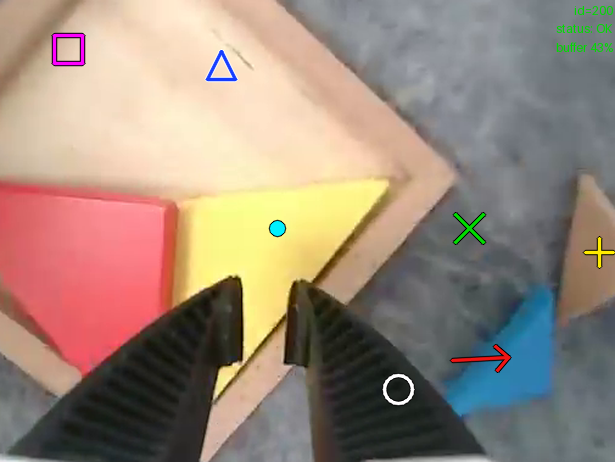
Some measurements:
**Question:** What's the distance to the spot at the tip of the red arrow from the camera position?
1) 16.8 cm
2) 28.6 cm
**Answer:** 1)

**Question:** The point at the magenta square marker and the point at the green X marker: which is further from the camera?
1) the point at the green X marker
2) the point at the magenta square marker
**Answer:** 1)

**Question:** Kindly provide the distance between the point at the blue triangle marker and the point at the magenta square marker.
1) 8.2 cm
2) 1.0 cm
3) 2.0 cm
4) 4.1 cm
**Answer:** 4)

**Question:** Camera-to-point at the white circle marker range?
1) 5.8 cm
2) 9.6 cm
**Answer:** 2)

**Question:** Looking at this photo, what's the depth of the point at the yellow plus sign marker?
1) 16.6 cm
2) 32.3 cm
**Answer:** 1)

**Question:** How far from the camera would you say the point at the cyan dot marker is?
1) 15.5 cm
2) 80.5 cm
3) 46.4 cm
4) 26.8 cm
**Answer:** 1)

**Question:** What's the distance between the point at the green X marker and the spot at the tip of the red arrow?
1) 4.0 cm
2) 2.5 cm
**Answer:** 1)

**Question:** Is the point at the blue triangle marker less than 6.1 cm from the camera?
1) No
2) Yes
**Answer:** 1)

